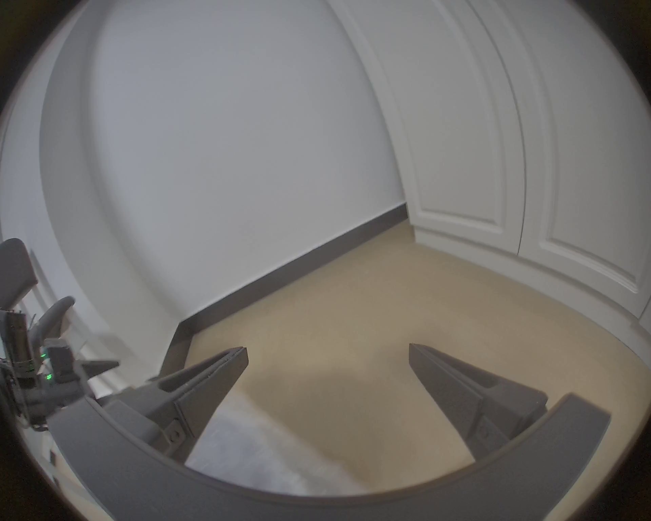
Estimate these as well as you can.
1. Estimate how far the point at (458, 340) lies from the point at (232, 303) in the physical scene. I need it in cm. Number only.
77.7
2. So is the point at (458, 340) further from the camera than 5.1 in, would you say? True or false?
true
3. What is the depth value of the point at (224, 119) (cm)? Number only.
45.0
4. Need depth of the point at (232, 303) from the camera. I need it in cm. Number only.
68.0
